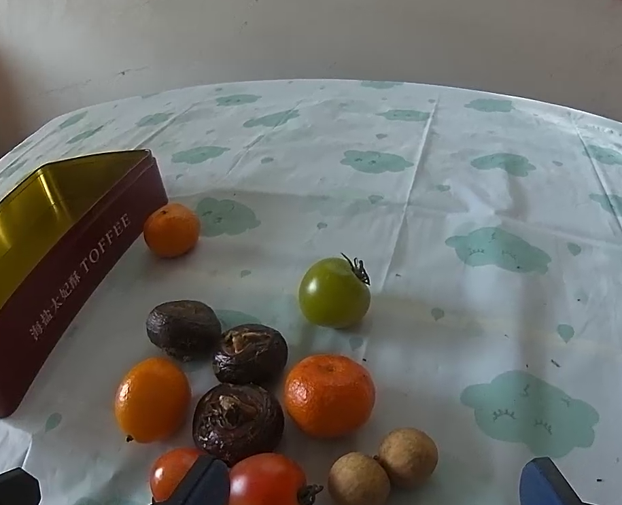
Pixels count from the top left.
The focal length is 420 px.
> Measured from the camera, is the green tomato near [335, 291] farther than the mandarin near [330, 395]?
A. Yes B. No
A
> What's the camera's distance to the toffee tin near [66, 287]?
A. 49.2 cm B. 25.4 cm
B
> How far off is point [513, 60] from whoever took this picture?
A. 168.9 cm B. 118.4 cm C. 83.0 cm
C
> depth from camera for point [309, 49]
A. 62.5 cm B. 102.3 cm
B
> Need depth of point [428, 215] from the camera.
A. 17.2 cm B. 29.9 cm
B
> What's the camera depth reading for point [431, 374]?
A. 34.4 cm B. 19.3 cm
B
